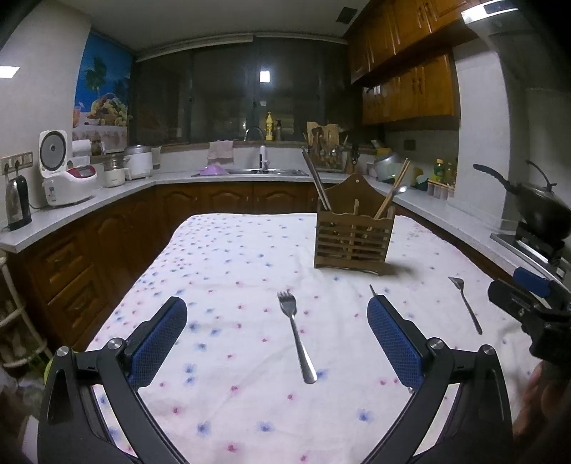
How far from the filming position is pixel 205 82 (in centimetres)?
172.0

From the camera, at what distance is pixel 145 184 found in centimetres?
123.9

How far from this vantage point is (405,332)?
0.071m

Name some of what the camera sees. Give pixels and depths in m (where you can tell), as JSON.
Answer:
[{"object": "wooden utensil holder", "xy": [353, 236], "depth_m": 0.385}, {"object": "metal fork", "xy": [296, 336], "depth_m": 0.259}, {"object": "stove", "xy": [538, 252]}, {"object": "sink", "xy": [264, 172]}, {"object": "flowered tablecloth", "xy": [232, 271], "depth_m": 0.401}, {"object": "kettle", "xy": [18, 203]}]

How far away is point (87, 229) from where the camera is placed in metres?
0.734

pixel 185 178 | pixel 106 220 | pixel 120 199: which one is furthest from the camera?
pixel 185 178

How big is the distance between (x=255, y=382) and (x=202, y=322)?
0.386 feet

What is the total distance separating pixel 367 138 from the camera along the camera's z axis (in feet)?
6.181

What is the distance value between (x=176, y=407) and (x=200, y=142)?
7.036 ft

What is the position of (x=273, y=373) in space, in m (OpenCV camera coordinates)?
(-0.001, 0.151, 0.205)

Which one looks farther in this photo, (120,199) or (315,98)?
(315,98)

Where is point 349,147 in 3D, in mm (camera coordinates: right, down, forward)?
(614, -712, 1639)

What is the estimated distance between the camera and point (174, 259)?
0.432 metres

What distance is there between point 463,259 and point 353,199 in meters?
0.381

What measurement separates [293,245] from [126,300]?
0.376 meters

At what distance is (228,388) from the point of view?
182mm

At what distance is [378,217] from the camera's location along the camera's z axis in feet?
1.293
